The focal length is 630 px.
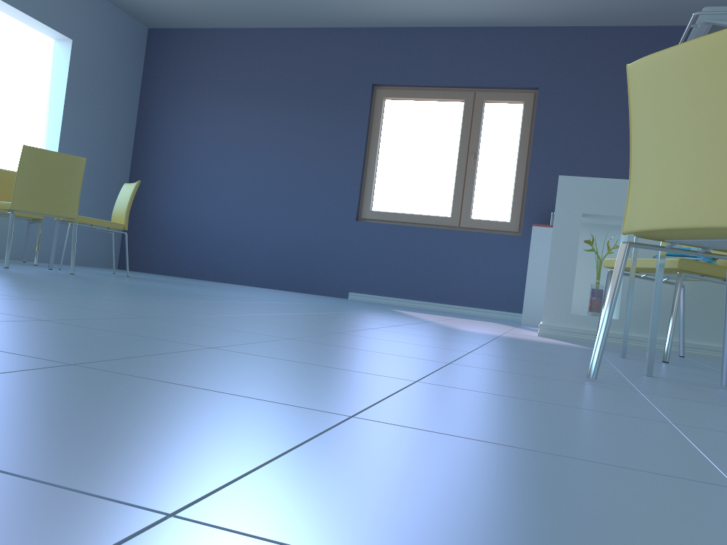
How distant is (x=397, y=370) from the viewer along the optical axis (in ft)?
3.84

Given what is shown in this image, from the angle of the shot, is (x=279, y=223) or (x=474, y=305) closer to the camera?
(x=474, y=305)

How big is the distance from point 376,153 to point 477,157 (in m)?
0.91

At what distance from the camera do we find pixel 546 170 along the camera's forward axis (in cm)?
526

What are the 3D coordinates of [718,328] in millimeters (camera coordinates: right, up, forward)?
(1620, -257, 2871)

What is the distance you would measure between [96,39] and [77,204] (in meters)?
2.78

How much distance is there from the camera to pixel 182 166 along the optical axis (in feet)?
20.6

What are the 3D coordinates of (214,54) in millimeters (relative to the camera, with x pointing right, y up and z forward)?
(-1481, 2157, 6240)

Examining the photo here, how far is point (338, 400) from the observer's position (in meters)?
0.80

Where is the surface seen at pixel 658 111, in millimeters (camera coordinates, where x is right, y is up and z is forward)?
(611, 333, 1305)

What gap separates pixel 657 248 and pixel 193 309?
142cm

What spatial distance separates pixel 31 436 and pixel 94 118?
6055mm

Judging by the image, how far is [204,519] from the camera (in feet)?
1.23

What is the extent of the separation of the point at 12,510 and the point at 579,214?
3018mm

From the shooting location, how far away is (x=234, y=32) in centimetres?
619

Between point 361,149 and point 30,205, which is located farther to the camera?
point 361,149

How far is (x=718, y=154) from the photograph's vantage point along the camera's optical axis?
1.19m

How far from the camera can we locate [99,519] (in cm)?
36

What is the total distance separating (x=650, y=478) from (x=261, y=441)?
14.5 inches

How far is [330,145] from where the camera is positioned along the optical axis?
19.1ft

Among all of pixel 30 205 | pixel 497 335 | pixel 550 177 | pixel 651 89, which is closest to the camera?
pixel 651 89

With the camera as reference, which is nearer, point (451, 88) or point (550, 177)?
point (550, 177)

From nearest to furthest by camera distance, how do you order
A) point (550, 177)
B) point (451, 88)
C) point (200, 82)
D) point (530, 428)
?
point (530, 428) < point (550, 177) < point (451, 88) < point (200, 82)
